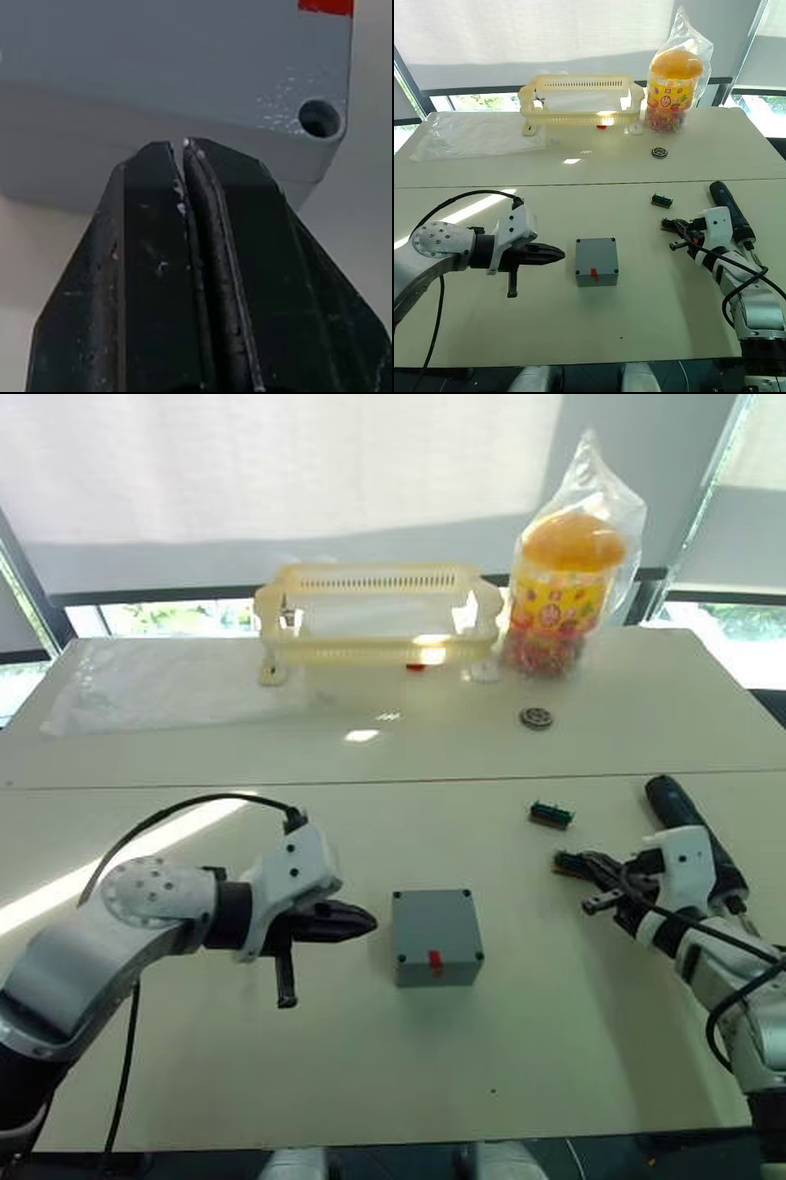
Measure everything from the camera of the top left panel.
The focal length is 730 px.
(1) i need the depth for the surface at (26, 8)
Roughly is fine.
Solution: 0.13 m
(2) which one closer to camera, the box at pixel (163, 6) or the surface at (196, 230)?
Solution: the surface at (196, 230)
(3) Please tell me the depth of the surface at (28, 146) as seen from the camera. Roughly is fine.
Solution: 0.14 m
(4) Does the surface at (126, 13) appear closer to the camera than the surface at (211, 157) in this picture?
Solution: no
